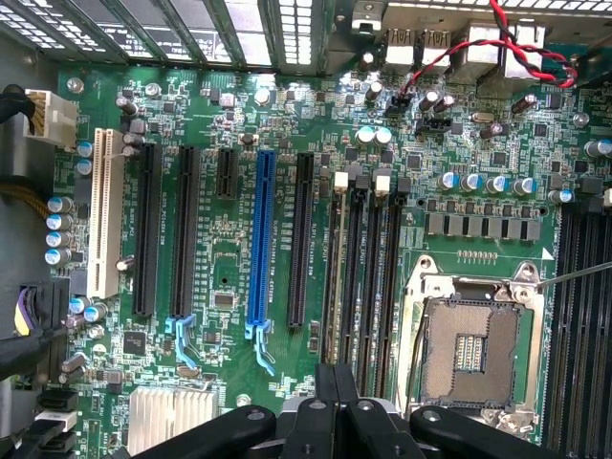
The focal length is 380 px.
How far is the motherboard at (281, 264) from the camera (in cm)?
20.4
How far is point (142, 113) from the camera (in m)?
0.202
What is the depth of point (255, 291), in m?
0.197
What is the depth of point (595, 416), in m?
0.204
